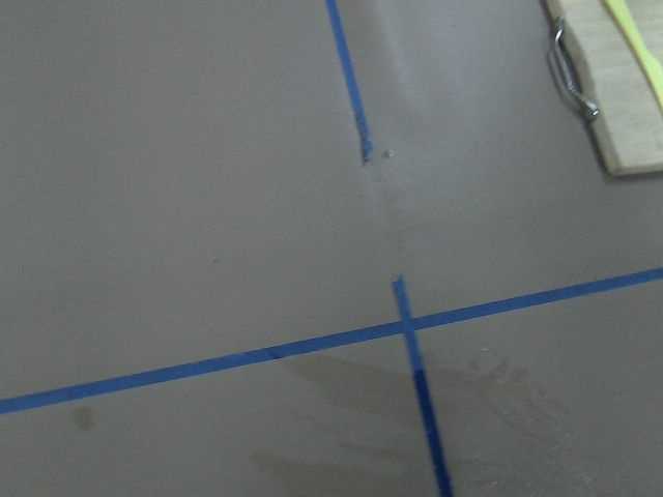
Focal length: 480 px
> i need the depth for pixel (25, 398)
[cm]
33.7 centimetres
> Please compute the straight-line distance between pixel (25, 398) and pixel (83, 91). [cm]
25.4 centimetres
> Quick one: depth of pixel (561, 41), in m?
0.497 metres
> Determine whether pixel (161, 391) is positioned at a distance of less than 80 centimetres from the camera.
yes
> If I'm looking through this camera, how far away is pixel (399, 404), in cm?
37.0 centimetres
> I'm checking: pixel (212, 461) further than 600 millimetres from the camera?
no
